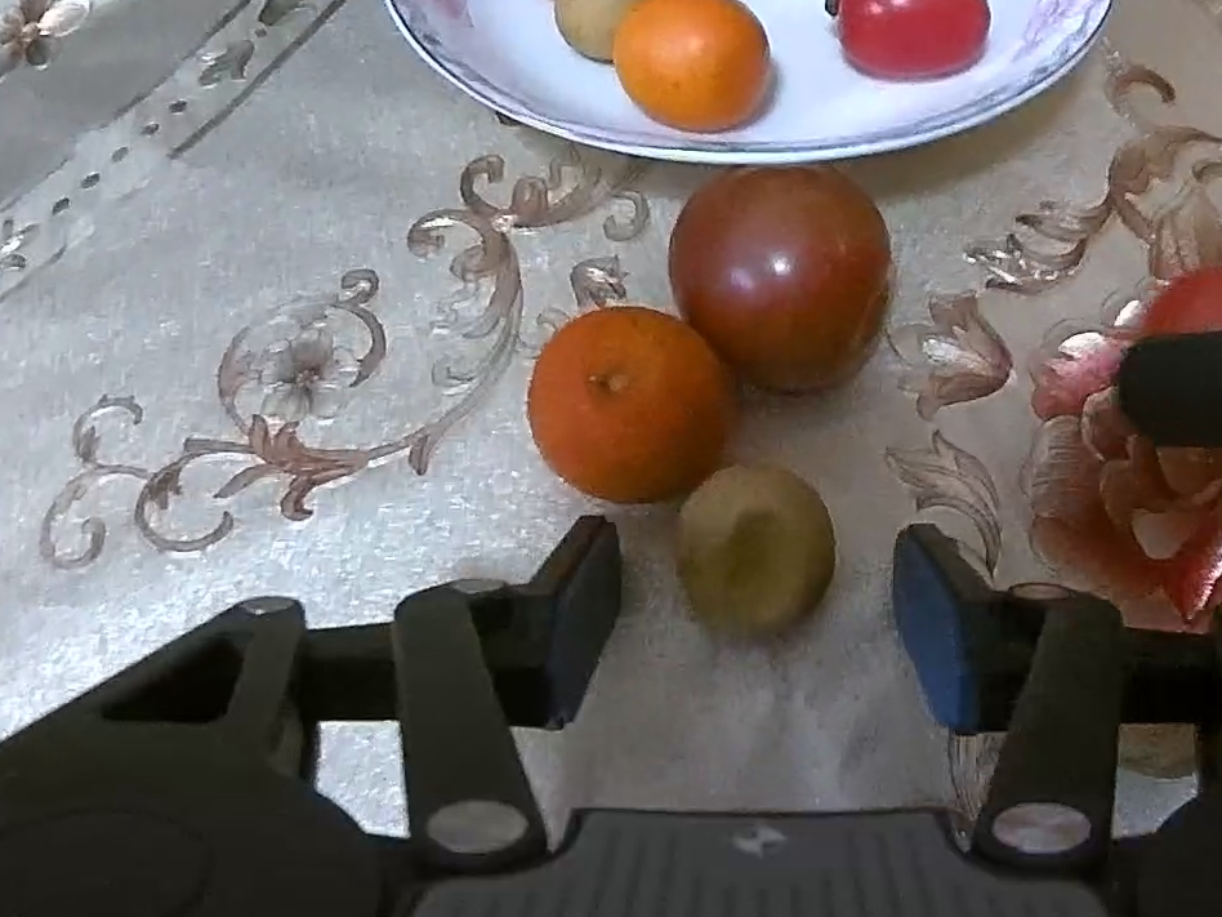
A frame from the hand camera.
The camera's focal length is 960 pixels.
If you scatter-plot the objects' pixel coordinates on matplotlib's default y-up axes without inverting them, which of the large dark tomato seen at (x=779, y=259) or the small brown fruit seen at (x=753, y=550) is plotted higher?
A. the small brown fruit B. the large dark tomato
Answer: A
Cropping steadily from the left border, which object starts losing pixels first: the small brown fruit seen at (x=753, y=550) or the small red tomato seen at (x=1208, y=305)?
A. the small red tomato B. the small brown fruit
Answer: B
Suppose the gripper picks items starting from the bottom of the frame and working up. Which of the small brown fruit seen at (x=753, y=550) or the large dark tomato seen at (x=779, y=259) does it pick first?
A. the small brown fruit B. the large dark tomato
Answer: A
